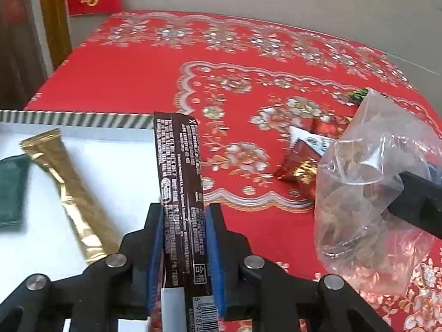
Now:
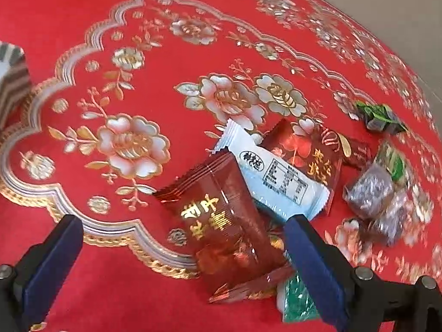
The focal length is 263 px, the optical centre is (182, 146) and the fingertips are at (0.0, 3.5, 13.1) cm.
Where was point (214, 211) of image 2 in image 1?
[309, 166]
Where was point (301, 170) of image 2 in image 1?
[336, 139]
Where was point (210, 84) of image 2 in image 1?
[265, 113]
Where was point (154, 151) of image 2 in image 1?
[259, 157]
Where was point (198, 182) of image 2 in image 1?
[292, 160]
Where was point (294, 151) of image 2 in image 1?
[327, 132]
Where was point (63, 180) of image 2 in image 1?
[223, 185]
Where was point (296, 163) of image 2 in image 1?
[331, 137]
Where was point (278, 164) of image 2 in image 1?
[324, 139]
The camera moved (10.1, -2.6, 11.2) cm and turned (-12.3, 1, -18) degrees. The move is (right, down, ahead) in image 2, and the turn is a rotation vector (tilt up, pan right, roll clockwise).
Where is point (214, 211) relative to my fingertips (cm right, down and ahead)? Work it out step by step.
Same point in image 1: (309, 166)
Lens distortion: too large to triangulate
Depth by eye: about 13.1 cm
Right of the camera = (x - centre x) * depth / focal length = (214 - 182) * 13.1 / 263 = 1.6 cm
Down from the camera = (y - centre y) * depth / focal length = (211 - 146) * 13.1 / 263 = 3.2 cm
From the fingertips = (right, down, depth) - fingertips = (1.6, 3.2, 13.1) - (0.0, 3.5, 13.1) = (1.6, -0.3, 0.0) cm
Between the fingers? yes
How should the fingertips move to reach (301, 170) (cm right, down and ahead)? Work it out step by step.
Same point in image 1: (336, 139)
Lens distortion: too large to triangulate
Depth by eye: about 17.0 cm
Right of the camera: about 8.3 cm
Down from the camera: about 1.7 cm
From the fingertips = (right, down, depth) - fingertips = (8.3, 1.7, 17.0) - (0.0, 3.5, 13.1) = (8.3, -1.8, 3.9) cm
Between the fingers? no
